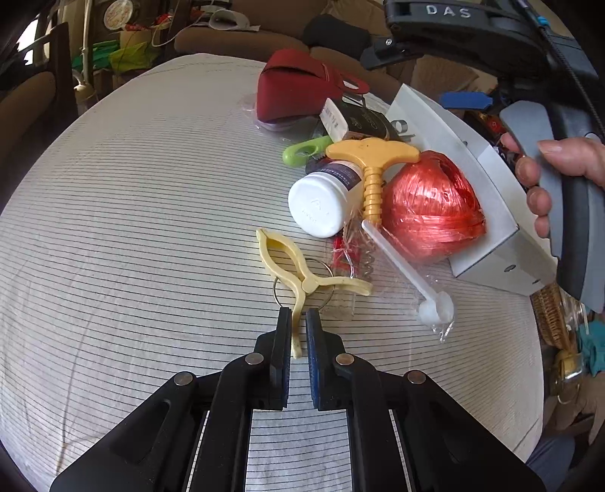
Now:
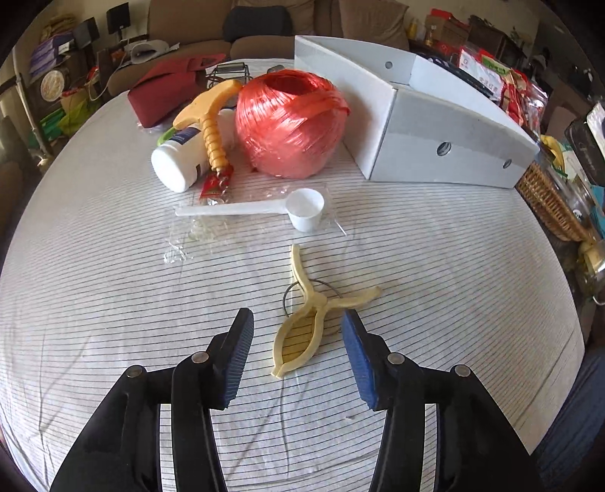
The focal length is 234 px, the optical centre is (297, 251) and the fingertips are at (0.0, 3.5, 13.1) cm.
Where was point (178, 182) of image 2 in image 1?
[323, 227]
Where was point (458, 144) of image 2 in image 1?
[519, 267]
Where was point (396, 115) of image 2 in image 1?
[505, 245]
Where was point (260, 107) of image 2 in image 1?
[442, 202]
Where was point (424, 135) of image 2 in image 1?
[509, 260]
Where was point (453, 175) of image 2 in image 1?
[501, 283]
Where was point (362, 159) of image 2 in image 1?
[457, 258]
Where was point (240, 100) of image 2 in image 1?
[417, 175]
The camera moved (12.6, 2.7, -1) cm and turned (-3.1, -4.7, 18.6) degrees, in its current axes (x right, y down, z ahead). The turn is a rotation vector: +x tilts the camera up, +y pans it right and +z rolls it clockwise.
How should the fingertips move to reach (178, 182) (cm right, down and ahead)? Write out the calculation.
Match in image 1: (323, 227)
Lens distortion: too large to triangulate
Depth ~ 17.4 cm
Right of the camera ~ -10.1 cm
Down from the camera ~ -5.9 cm
From the fingertips = (right, down, depth) - fingertips = (-10.1, -5.9, 17.4) - (0.0, 3.5, 13.1) = (-10.1, -9.4, 4.3) cm
Would the fingertips close on that exact spot? no
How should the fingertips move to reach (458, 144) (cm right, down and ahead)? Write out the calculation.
Match in image 1: (519, 267)
Lens distortion: too large to triangulate
Depth ~ 18.4 cm
Right of the camera ~ 17.0 cm
Down from the camera ~ -11.3 cm
From the fingertips = (right, down, depth) - fingertips = (17.0, -11.3, 18.4) - (0.0, 3.5, 13.1) = (17.0, -14.8, 5.3) cm
Would the fingertips close on that exact spot? no
